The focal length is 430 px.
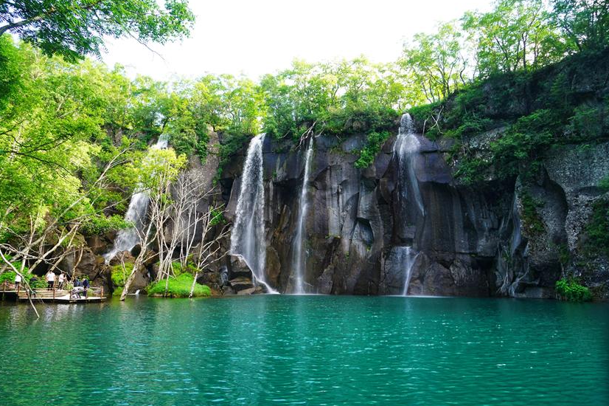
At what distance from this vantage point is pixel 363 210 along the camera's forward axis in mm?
31407

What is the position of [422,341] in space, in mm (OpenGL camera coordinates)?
(3070, -3589, -11208)

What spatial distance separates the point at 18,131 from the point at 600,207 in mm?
25576

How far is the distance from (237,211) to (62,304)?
1522cm

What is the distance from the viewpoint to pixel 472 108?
96.5 ft

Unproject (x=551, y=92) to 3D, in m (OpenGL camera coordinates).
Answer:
(14.04, 6.26, -24.58)

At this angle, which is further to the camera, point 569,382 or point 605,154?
point 605,154

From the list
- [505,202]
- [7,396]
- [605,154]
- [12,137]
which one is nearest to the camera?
[7,396]

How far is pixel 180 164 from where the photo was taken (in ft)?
96.4

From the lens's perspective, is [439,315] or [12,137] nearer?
[12,137]

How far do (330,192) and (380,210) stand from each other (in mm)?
4192

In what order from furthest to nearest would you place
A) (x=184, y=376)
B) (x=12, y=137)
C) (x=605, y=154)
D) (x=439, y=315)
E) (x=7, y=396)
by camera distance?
(x=605, y=154)
(x=439, y=315)
(x=12, y=137)
(x=184, y=376)
(x=7, y=396)

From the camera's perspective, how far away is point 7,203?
1672cm

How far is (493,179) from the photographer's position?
26.6 m

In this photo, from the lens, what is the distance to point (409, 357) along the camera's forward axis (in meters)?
9.42

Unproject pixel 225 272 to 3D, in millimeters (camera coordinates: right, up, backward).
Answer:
(-6122, -5366, -33443)

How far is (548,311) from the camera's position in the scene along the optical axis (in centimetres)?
1700

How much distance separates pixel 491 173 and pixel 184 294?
69.3ft

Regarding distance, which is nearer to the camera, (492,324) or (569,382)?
(569,382)

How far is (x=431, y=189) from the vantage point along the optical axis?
96.9 ft

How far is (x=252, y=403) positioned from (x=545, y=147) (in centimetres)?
2357

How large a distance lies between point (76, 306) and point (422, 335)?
58.0 feet

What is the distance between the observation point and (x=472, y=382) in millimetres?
7452
